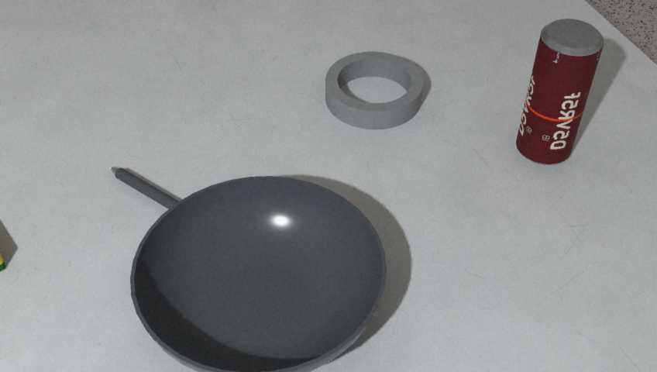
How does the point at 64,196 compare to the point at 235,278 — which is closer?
the point at 235,278

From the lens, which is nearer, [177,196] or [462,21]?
[177,196]

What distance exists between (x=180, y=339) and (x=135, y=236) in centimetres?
13.3

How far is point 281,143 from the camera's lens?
2.510ft

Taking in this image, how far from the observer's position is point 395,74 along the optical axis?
83.0 centimetres

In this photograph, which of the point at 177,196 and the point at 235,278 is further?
the point at 177,196

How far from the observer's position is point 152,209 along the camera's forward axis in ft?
2.30

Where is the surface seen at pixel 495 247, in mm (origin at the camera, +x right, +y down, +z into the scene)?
(144, 53, 670)

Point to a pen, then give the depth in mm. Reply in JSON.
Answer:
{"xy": [144, 187], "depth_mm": 707}

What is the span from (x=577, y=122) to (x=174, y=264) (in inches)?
15.04

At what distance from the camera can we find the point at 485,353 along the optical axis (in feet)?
1.95

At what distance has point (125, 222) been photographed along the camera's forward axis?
69.1 cm

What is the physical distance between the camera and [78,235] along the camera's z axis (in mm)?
680

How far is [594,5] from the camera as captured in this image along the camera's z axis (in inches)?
100.88

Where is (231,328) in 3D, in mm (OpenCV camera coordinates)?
(-76, 111, 606)

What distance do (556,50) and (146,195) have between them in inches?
15.04

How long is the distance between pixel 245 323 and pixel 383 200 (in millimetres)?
180

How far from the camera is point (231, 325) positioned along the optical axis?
1.993 feet
